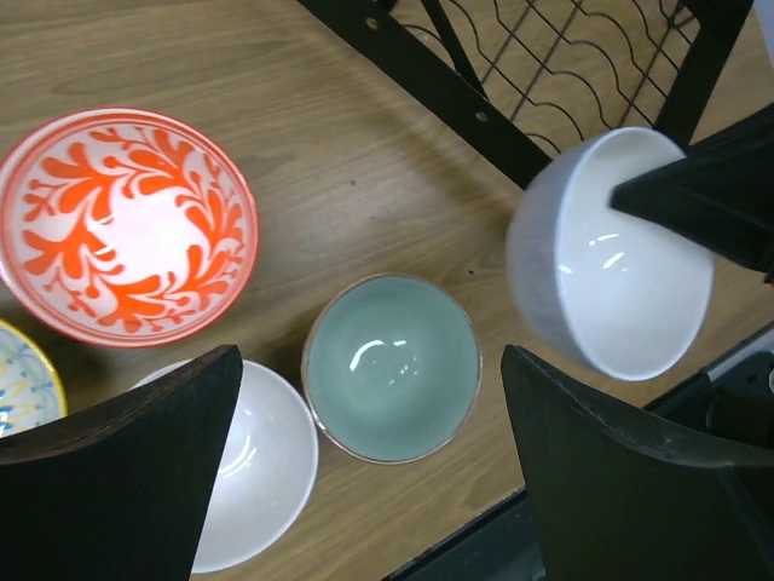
Is the red-orange floral bowl at 130,235 to your left, gripper-wise? Reply YES or NO. YES
Could you tell me how far to the left or right the blue patterned bowl at 33,402 is from the fingers in millimeters? left: 189 millimeters
How far in front of the end effector tip, along its axis, is the blue patterned bowl at 33,402 in millimeters? 39 millimeters
how far r the fingers from the white bowl at 613,289
In millimeters, please. 178 millimeters
Along the approach direction, how far must the gripper still advance to reach the red-orange floral bowl at 130,235 in millimeters? 113 millimeters
